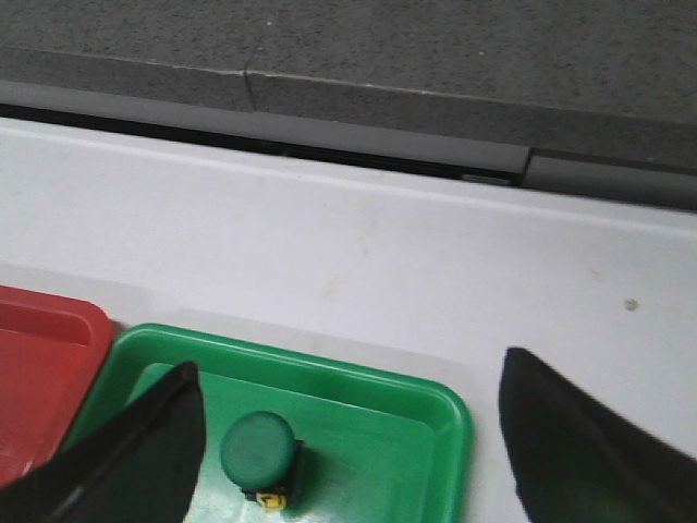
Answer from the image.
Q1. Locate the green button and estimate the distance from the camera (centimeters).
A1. (258,452), 27.4 centimetres

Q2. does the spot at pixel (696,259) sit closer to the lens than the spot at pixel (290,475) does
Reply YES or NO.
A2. NO

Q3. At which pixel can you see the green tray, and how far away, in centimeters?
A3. (436,393), 33.6 centimetres

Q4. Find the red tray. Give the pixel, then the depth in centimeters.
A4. (44,371), 39.2 centimetres

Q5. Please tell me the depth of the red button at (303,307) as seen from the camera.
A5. no red button visible

